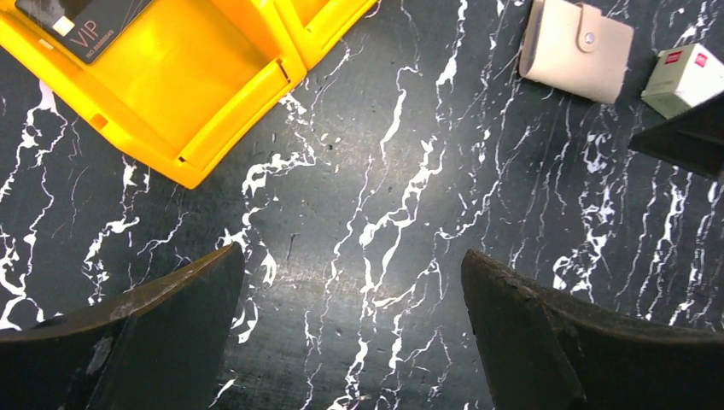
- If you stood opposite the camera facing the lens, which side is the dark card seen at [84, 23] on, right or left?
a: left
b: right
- b: right
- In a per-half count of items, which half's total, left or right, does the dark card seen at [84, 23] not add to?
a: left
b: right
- b: right
